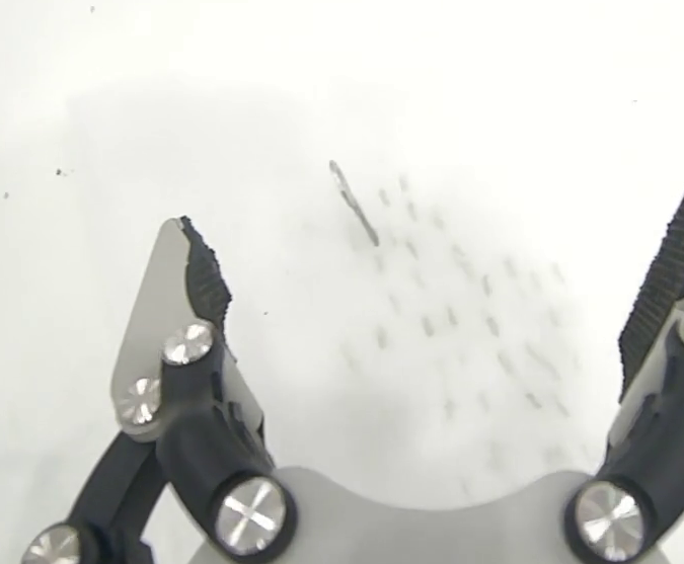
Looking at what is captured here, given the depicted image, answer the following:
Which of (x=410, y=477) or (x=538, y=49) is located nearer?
(x=410, y=477)

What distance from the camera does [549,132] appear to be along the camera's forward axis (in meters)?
0.196

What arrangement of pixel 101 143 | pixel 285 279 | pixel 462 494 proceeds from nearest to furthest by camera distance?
pixel 462 494 < pixel 285 279 < pixel 101 143

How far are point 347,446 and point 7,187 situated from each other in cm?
17.6

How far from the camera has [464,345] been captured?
18.1 centimetres

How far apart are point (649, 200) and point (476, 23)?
11.6 centimetres

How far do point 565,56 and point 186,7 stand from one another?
0.612ft

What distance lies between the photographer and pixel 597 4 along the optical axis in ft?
0.687

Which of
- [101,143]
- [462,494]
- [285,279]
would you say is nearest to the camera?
[462,494]

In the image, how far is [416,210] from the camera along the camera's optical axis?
0.633 feet

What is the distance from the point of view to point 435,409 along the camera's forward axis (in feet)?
0.584

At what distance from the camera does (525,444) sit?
17.3 cm

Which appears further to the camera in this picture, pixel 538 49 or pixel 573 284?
pixel 538 49

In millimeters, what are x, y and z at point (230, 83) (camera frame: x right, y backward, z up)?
(-49, -214, 89)

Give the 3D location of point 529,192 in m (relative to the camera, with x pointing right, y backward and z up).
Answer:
(0.079, -0.191, 0.036)

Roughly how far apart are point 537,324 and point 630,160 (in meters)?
0.087

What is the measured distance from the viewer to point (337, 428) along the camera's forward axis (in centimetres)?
18.1

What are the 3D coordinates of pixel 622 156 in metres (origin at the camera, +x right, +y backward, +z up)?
(0.125, -0.192, 0.054)

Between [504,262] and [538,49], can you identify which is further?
[538,49]

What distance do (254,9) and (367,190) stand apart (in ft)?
0.366

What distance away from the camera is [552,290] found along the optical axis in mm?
182

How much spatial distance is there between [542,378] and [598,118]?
11.8 cm

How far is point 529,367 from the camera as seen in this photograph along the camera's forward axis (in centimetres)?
17.8
